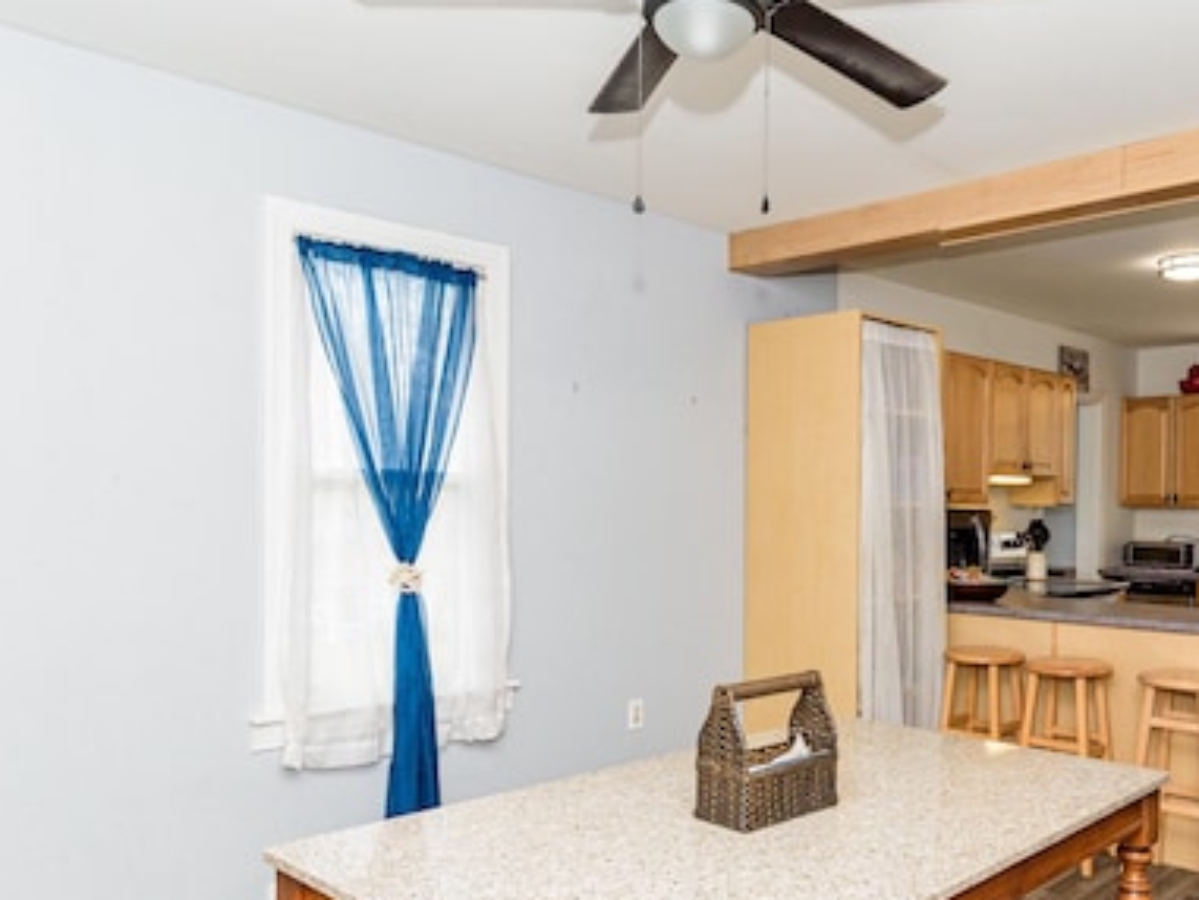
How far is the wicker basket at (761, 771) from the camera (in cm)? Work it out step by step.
Endpoints: (765, 678), (765, 828)
Actual size ≈ 28.1 cm
Size in pixels = 828 - 678 = 150 px
Focal length ≈ 1070 px
Depth = focal length * actual size / size in pixels = 1070 * 28.1 / 150 = 200.4 cm
